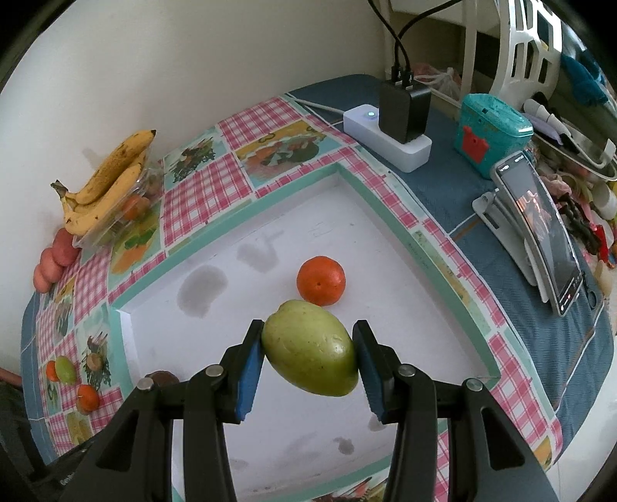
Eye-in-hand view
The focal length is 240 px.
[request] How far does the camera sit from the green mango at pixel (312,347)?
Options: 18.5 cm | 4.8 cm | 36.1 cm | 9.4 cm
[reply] 9.4 cm
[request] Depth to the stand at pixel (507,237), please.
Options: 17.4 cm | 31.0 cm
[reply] 17.4 cm
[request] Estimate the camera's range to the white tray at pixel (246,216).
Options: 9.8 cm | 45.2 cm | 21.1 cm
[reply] 21.1 cm
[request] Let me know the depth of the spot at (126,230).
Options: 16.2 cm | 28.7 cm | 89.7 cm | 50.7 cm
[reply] 28.7 cm
